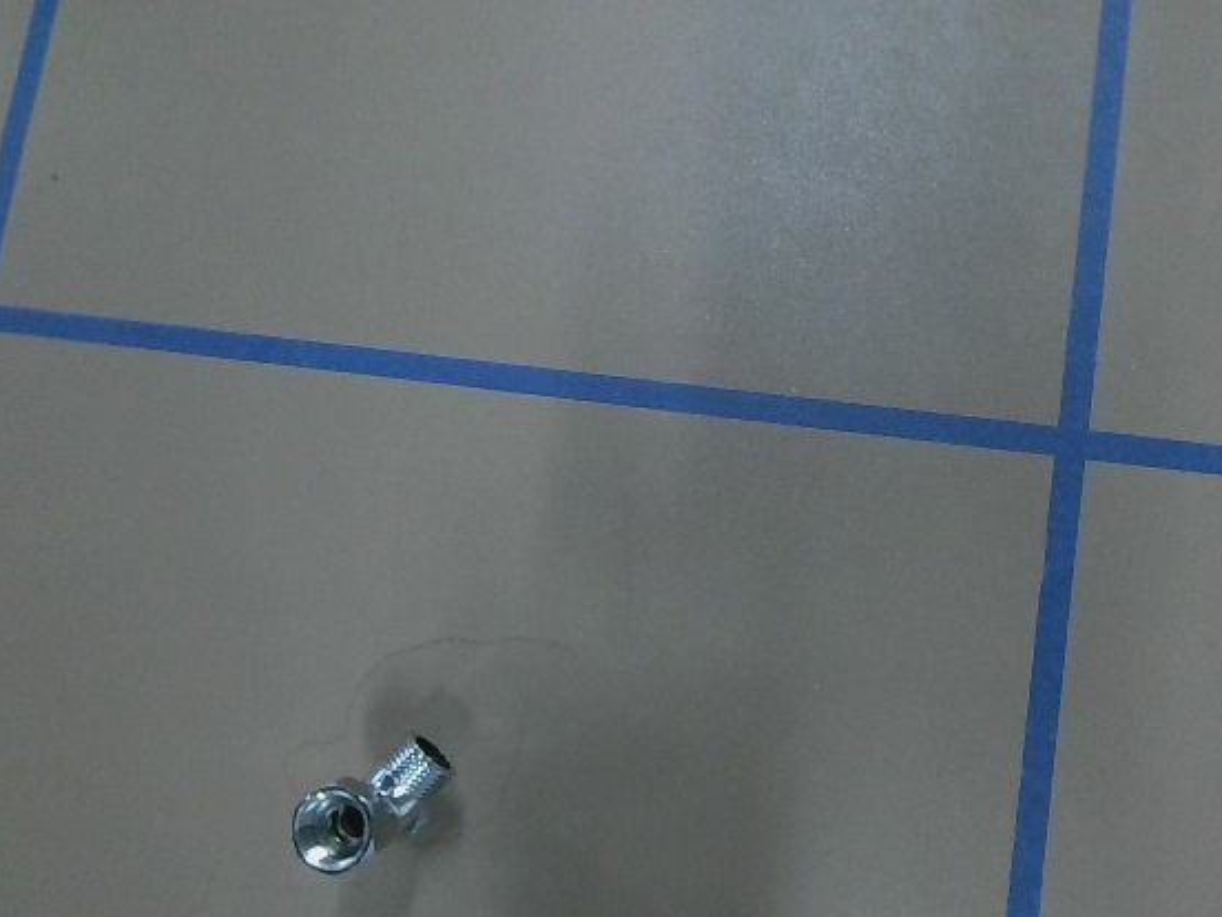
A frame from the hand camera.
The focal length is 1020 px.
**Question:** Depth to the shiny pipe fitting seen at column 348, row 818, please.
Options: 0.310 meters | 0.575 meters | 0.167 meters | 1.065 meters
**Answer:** 0.310 meters

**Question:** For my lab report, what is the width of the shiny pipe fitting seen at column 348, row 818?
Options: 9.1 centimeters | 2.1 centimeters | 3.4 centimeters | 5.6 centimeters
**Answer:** 2.1 centimeters

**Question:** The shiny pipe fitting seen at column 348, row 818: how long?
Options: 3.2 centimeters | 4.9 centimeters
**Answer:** 4.9 centimeters

